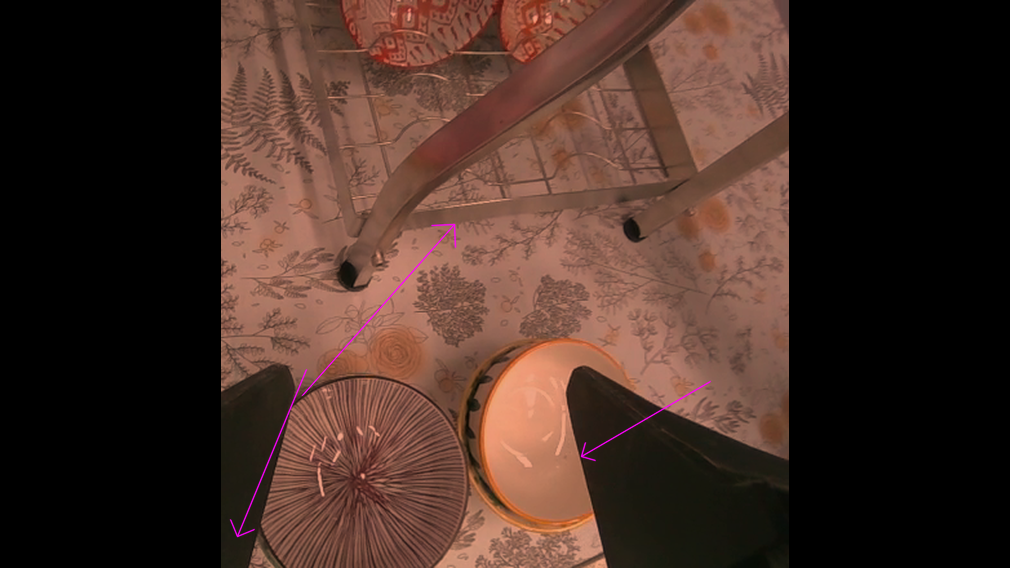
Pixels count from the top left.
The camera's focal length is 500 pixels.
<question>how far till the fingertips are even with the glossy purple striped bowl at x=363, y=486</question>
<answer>3.4cm</answer>
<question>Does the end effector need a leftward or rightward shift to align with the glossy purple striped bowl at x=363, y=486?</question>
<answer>left</answer>
